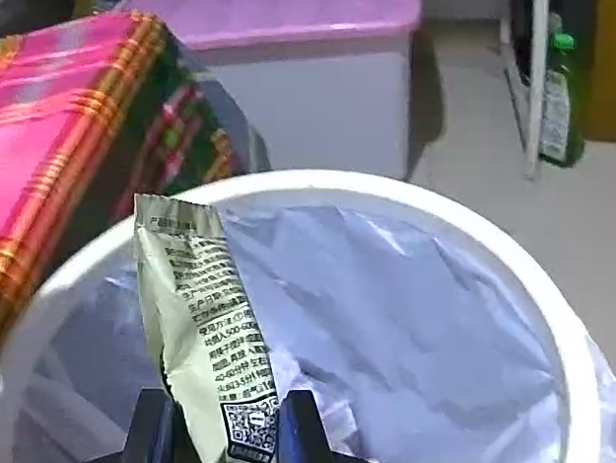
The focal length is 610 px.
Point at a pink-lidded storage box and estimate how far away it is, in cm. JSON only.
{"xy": [308, 39], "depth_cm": 83.1}
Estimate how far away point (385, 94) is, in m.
0.878
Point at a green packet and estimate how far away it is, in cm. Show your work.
Pixel: (199, 325)
Edges: (158, 363), (265, 345)
Span in pixels = sqrt((265 - 158)^2 + (363 - 345)^2) = 109 px
Actual span ≈ 2.4 cm
Distance = focal length * actual span / span in pixels = 610 * 2.4 / 109 = 13.4 cm
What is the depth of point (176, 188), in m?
0.462
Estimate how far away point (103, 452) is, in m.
0.292
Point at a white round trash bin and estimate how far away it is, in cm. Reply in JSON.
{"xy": [341, 258], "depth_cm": 30.8}
